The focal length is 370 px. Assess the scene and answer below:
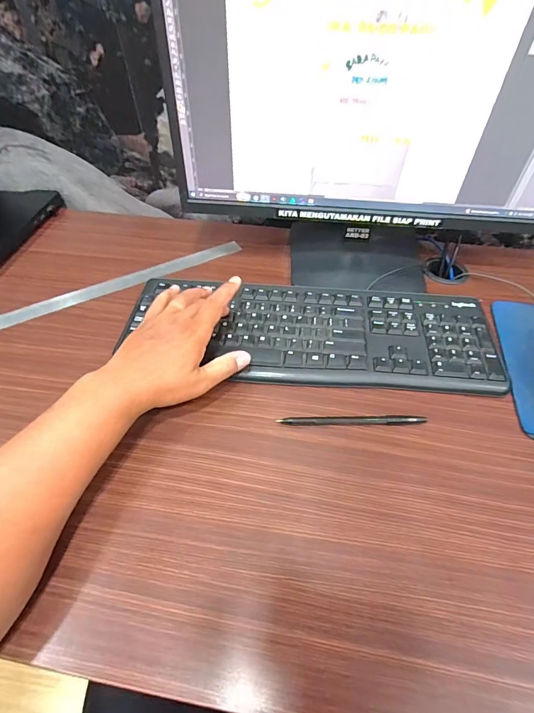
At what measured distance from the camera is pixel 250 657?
26.2cm

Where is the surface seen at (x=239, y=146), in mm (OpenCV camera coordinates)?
(-34, -255, 452)

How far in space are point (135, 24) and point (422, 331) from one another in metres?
0.54

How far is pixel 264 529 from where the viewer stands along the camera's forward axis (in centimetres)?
31.7

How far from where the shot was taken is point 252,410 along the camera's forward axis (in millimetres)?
392

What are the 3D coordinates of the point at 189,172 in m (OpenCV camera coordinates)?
(-0.100, -0.236, 0.476)

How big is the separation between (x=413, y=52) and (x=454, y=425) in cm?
37.5

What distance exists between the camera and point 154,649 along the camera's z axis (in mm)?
266

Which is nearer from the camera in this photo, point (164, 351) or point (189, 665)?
point (189, 665)

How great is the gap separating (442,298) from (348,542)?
0.33 metres

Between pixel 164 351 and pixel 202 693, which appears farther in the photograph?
pixel 164 351

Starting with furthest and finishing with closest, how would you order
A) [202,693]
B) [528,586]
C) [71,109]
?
[71,109] > [528,586] > [202,693]

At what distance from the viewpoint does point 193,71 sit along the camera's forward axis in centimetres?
40.0

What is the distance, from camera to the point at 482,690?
25.0 cm

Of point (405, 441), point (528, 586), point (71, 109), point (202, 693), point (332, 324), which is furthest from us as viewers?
point (71, 109)

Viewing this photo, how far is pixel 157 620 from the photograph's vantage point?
27.6cm

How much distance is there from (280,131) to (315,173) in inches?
2.55

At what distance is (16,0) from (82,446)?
1.928ft

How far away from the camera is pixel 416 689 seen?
0.814 ft

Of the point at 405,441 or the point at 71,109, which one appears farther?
the point at 71,109

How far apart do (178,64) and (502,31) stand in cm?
32.2

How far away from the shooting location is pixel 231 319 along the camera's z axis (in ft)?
1.49

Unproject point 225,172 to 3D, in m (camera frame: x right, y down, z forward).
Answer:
(-0.053, -0.235, 0.473)
